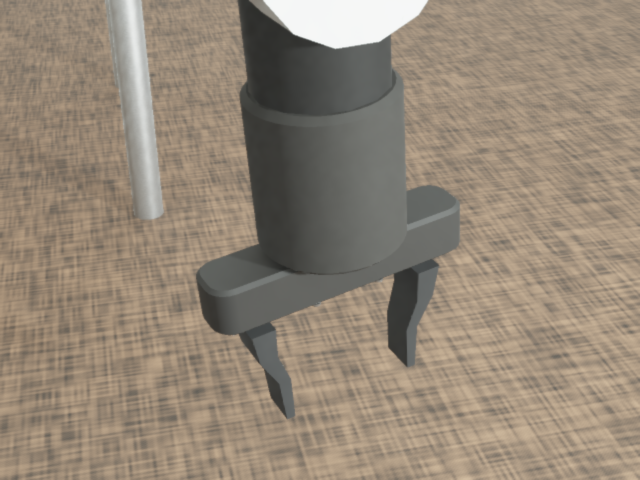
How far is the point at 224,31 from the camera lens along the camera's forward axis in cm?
148.3

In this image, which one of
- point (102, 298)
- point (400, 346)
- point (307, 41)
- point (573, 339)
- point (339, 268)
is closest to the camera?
point (307, 41)

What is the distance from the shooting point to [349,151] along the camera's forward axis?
1.314 ft

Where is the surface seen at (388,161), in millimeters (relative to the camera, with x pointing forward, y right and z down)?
(415, 29, -33)

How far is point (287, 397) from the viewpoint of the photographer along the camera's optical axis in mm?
487

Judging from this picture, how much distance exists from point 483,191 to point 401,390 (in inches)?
13.31

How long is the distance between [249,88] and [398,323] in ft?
0.528

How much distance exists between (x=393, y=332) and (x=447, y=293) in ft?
0.978

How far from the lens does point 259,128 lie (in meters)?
0.406

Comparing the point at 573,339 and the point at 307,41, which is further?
the point at 573,339

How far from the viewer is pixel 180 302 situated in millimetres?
807

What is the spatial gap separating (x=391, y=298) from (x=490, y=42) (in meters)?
0.969

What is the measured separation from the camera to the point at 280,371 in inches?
18.70

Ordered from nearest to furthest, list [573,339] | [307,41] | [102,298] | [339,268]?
[307,41]
[339,268]
[573,339]
[102,298]

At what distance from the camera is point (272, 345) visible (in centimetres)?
46.2

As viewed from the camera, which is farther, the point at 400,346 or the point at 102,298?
the point at 102,298

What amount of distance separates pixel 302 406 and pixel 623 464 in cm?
21.4

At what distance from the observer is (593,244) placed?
88.0 cm

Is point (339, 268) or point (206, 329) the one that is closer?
point (339, 268)

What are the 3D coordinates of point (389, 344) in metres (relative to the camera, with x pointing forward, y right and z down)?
(0.531, 0.037, 0.056)

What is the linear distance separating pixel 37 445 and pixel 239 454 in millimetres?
135

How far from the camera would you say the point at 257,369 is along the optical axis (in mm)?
724

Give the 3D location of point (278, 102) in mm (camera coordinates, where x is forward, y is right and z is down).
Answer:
(397, -17, -55)
